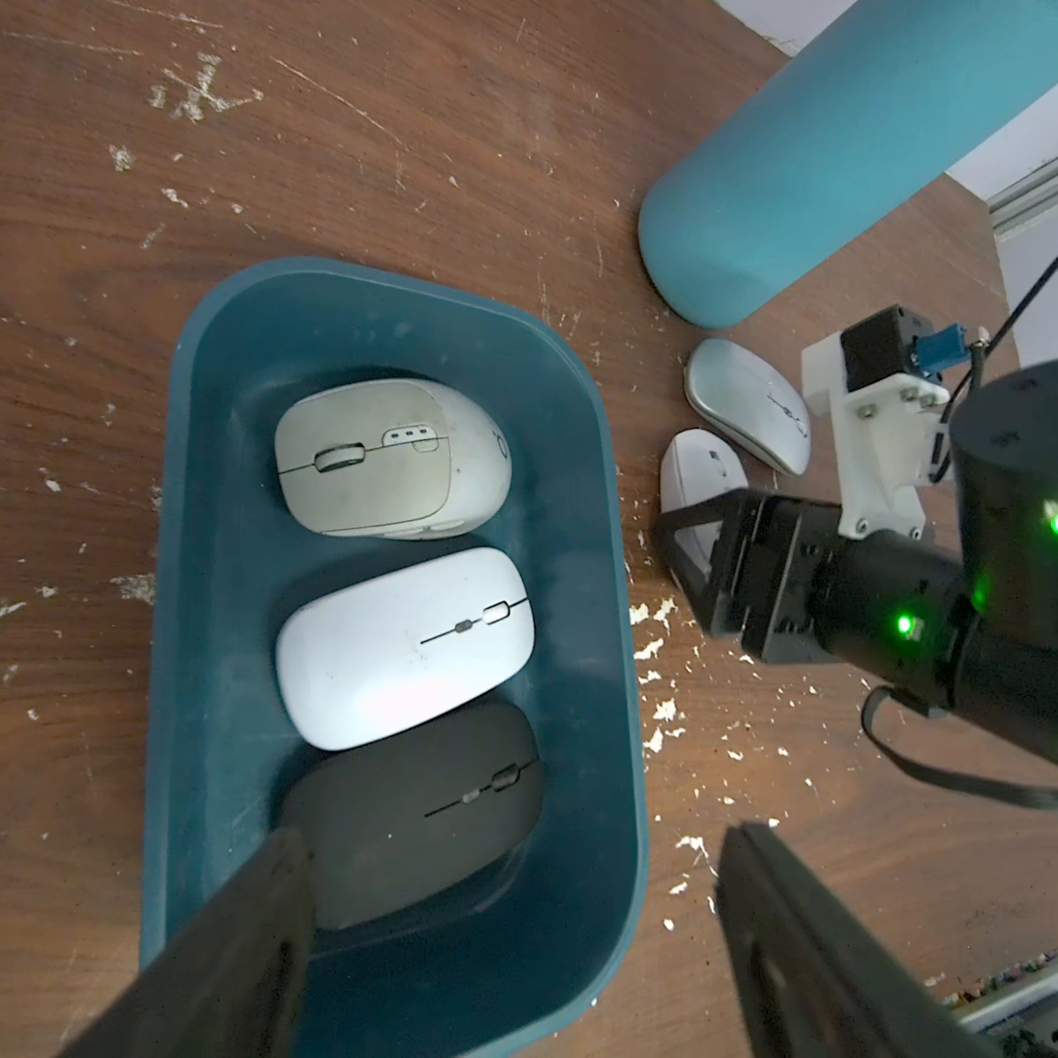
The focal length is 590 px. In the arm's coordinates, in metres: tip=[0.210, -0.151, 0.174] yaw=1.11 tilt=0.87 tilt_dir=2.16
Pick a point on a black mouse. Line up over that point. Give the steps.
Black mouse: pixel (413, 816)
Spot straight below the gripper: (304, 764)
Gap right in the image ≈ 0.038 m
Gap up in the image ≈ -0.017 m
Image right, in the arm's axes = (cos(yaw), sin(yaw)) = (cos(1.11), sin(1.11)) = (0.445, 0.896)
Image up, in the arm's axes = (-sin(yaw), cos(yaw)) = (-0.896, 0.445)
Move = gap right × image right + gap up × image up = 0.038 × (0.445, 0.896) + (-0.017) × (-0.896, 0.445) = (0.032, 0.026) m
Goal = tip + move = (0.210, -0.151) + (0.032, 0.026) = (0.242, -0.125) m
Length of the move = √(0.032² + 0.026²) = 0.041 m
Already lined up (within 0.02 m)? 0.041 ≥ 0.02, so no
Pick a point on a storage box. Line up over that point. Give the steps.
Storage box: pixel (180, 642)
Spot straight below the gripper: (304, 764)
Gap right in the image ≈ -0.046 m
Gap up in the image ≈ 0.037 m
Image right, in the arm's axes = (cos(yaw), sin(yaw)) = (cos(1.11), sin(1.11)) = (0.445, 0.896)
Image up, in the arm's axes = (-sin(yaw), cos(yaw)) = (-0.896, 0.445)
Move = gap right × image right + gap up × image up = -0.046 × (0.445, 0.896) + 0.037 × (-0.896, 0.445) = (-0.054, -0.025) m
Goal = tip + move = (0.210, -0.151) + (-0.054, -0.025) = (0.156, -0.176) m
Length of the move = √((-0.054)² + (-0.025)²) = 0.060 m
Already lined up (within 0.02 m)? 0.060 ≥ 0.02, so no
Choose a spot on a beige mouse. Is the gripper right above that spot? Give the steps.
Beige mouse: pixel (386, 458)
Spot straight below the gripper: (304, 764)
Gap right in the image ≈ 0.016 m
Gap up in the image ≈ 0.104 m
Image right, in the arm's axes = (cos(yaw), sin(yaw)) = (cos(1.11), sin(1.11)) = (0.445, 0.896)
Image up, in the arm's axes = (-sin(yaw), cos(yaw)) = (-0.896, 0.445)
Move = gap right × image right + gap up × image up = 0.016 × (0.445, 0.896) + 0.104 × (-0.896, 0.445) = (-0.086, 0.061) m
Goal = tip + move = (0.210, -0.151) + (-0.086, 0.061) = (0.124, -0.090) m
Length of the move = √((-0.086)² + 0.061²) = 0.105 m
Lined up (within 0.02 m)? 0.105 ≥ 0.02, so no
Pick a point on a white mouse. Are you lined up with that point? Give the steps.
White mouse: pixel (405, 646)
Spot straight below the gripper: (304, 764)
Gap right in the image ≈ 0.030 m
Gap up in the image ≈ 0.039 m
Image right, in the arm's axes = (cos(yaw), sin(yaw)) = (cos(1.11), sin(1.11)) = (0.445, 0.896)
Image up, in the arm's axes = (-sin(yaw), cos(yaw)) = (-0.896, 0.445)
Move = gap right × image right + gap up × image up = 0.030 × (0.445, 0.896) + 0.039 × (-0.896, 0.445) = (-0.022, 0.044) m
Goal = tip + move = (0.210, -0.151) + (-0.022, 0.044) = (0.188, -0.107) m
Length of the move = √((-0.022)² + 0.044²) = 0.049 m
Lined up (within 0.02 m)? 0.049 ≥ 0.02, so no
